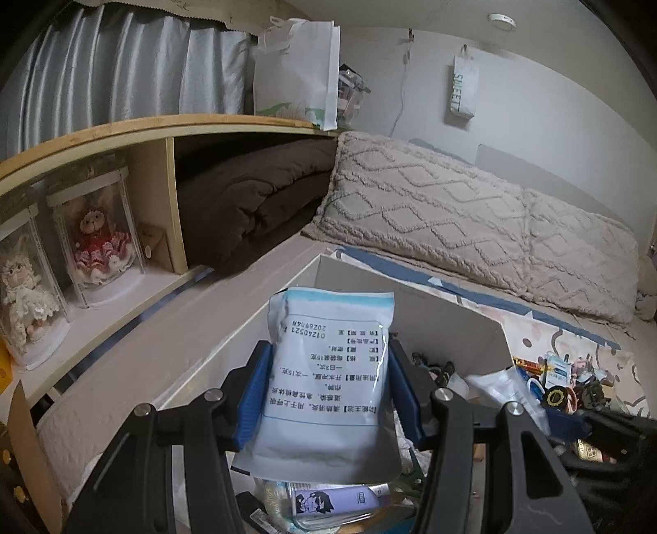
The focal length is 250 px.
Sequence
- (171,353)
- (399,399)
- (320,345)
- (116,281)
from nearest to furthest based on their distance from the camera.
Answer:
(399,399) → (320,345) → (171,353) → (116,281)

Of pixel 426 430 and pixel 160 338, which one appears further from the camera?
pixel 160 338

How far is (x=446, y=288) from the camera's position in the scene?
505 millimetres

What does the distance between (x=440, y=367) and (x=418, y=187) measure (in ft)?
1.657

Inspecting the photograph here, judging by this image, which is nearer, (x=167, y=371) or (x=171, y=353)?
(x=167, y=371)

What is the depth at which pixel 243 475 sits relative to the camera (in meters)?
0.175

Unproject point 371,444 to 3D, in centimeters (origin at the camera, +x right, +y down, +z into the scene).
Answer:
(1.8, 6.4, 8.4)

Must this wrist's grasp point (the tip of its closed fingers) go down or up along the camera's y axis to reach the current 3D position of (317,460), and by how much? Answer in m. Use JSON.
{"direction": "down", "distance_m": 0.035}

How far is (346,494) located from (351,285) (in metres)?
0.241

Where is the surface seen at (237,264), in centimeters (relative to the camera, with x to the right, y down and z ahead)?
(-16.8, -3.4, 46.2)

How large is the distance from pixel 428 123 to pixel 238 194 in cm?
100.5

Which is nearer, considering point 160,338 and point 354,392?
point 354,392

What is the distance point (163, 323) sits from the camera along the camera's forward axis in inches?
13.58

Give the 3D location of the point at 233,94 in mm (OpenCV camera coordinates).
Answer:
(-310, -632, 632)

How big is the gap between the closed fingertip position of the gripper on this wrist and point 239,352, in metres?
0.101

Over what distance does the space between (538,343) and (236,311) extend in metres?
0.589

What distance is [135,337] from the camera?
1.013 ft

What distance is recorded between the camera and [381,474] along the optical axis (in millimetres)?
77

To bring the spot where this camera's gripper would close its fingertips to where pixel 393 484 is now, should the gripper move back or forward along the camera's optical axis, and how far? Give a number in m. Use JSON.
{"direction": "forward", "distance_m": 0.027}

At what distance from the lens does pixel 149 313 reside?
357 mm

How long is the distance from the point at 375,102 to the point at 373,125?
0.400 feet

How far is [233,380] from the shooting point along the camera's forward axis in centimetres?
8.5

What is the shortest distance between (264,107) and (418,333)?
79.2 centimetres

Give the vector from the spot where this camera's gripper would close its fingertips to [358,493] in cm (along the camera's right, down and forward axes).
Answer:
(2.4, 12.3, 0.8)

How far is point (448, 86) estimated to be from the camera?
0.792 meters

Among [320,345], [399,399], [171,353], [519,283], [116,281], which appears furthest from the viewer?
[519,283]

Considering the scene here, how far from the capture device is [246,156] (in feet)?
1.687
